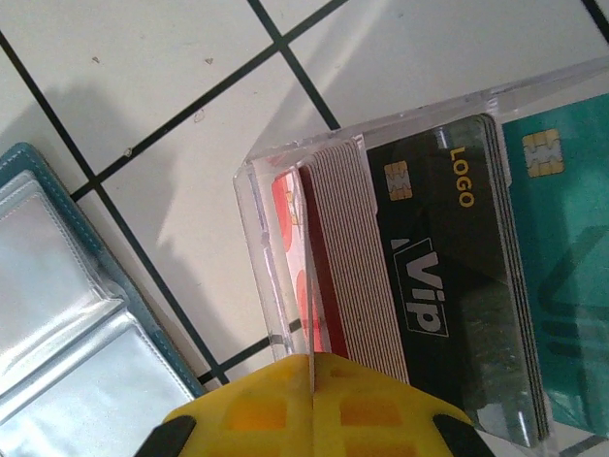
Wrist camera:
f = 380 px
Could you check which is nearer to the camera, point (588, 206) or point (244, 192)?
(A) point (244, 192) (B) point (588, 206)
B

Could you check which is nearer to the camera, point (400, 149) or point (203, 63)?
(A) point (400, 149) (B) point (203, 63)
A

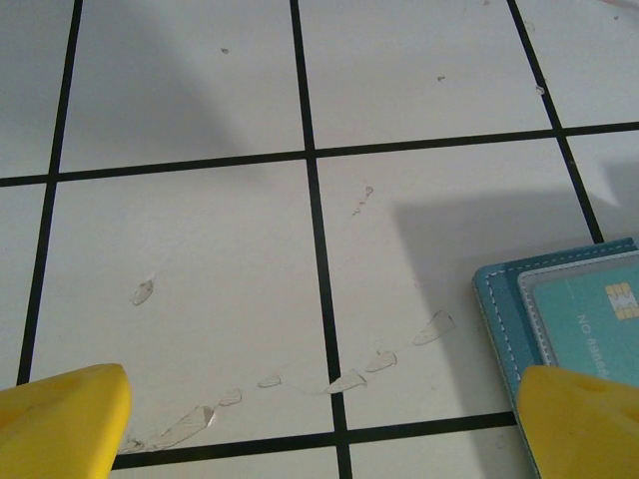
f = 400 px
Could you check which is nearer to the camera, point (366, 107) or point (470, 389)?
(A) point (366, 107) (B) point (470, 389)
B

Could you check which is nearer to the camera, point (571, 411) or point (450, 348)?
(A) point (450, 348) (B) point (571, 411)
B

